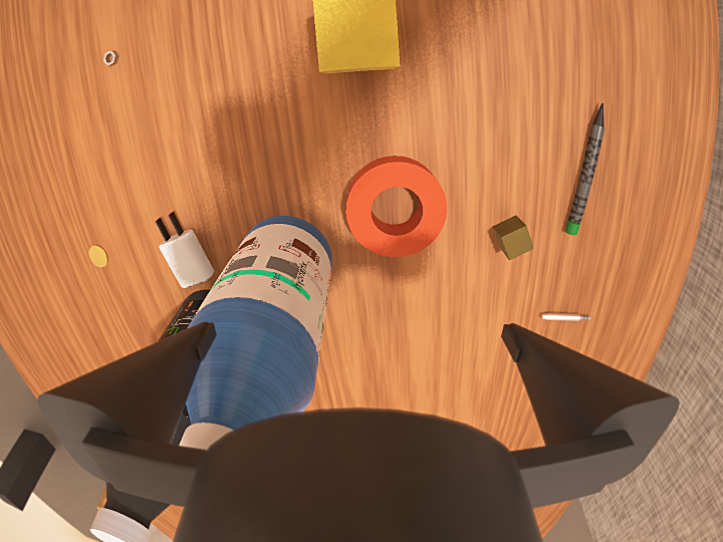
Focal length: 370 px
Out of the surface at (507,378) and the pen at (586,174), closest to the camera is the pen at (586,174).
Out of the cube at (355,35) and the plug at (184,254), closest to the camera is the cube.
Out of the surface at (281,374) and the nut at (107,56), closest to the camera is the surface at (281,374).
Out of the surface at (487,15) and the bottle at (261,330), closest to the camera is the bottle at (261,330).
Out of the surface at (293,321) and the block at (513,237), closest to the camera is the surface at (293,321).
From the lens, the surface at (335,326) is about 28.9 centimetres away.
